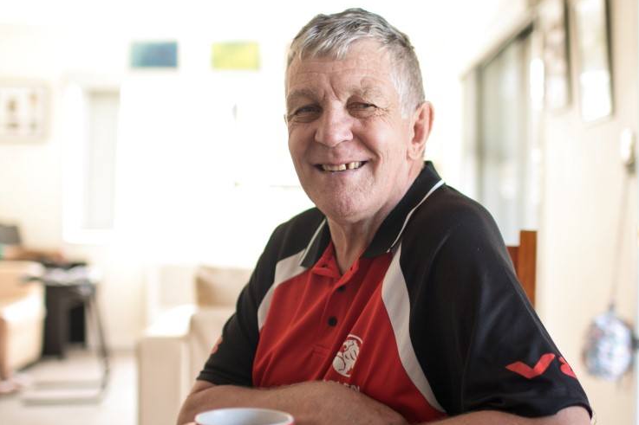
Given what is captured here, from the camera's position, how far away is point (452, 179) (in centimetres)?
668

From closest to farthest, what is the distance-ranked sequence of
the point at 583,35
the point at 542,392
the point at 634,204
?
the point at 542,392
the point at 634,204
the point at 583,35

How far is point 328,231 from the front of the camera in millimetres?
1300

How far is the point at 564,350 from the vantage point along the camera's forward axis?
347 centimetres

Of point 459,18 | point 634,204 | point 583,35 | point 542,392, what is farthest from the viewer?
point 459,18

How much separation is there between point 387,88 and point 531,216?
3645 mm

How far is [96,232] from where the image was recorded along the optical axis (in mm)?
6973

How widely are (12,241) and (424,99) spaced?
5962 mm

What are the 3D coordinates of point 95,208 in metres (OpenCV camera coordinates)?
(-1.97, -0.04, 6.97)

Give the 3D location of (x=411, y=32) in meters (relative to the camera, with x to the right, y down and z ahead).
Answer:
(0.79, -1.54, 6.74)

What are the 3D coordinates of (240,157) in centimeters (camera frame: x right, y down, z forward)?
(-69, -47, 686)

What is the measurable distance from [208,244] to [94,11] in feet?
6.98

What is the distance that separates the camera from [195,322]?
2.46m

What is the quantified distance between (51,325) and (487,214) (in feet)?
18.4

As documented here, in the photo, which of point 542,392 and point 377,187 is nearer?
point 542,392

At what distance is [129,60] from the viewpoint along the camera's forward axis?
6780mm

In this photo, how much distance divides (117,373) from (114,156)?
2.15 m

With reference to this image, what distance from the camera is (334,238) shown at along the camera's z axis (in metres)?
1.27

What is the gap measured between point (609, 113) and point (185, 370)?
1733 mm

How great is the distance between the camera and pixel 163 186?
22.2ft

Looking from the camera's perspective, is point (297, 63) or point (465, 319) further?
point (297, 63)

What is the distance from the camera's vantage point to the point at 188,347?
257 cm

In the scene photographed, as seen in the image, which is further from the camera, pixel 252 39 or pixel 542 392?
pixel 252 39
